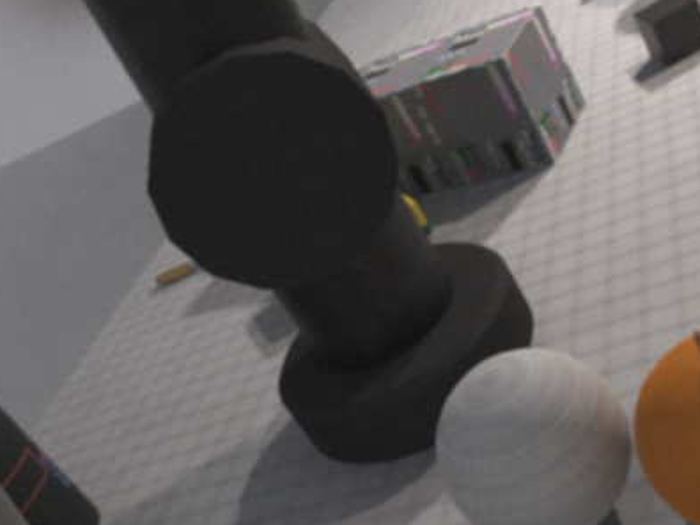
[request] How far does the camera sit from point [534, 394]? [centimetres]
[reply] 30.7 cm
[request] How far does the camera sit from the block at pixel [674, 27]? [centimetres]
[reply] 58.8 cm
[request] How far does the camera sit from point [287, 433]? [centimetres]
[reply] 49.2 cm
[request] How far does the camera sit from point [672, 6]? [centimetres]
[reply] 59.0 cm
